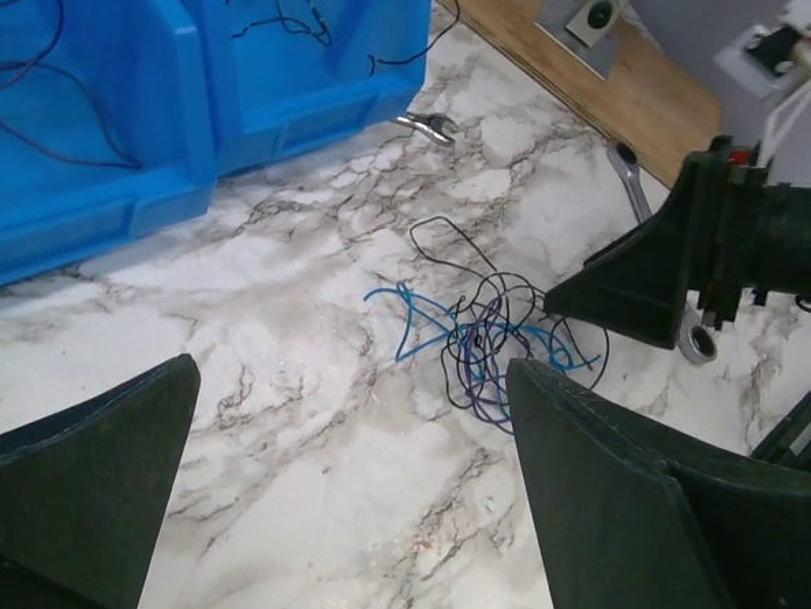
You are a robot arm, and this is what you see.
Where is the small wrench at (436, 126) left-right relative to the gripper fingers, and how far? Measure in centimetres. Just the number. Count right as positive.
+5.3
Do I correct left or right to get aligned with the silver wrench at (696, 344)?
right
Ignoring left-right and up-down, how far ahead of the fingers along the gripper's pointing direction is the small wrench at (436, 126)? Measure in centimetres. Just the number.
30.4
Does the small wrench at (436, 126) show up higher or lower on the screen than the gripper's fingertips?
higher
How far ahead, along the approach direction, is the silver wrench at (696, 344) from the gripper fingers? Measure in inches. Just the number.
7.4
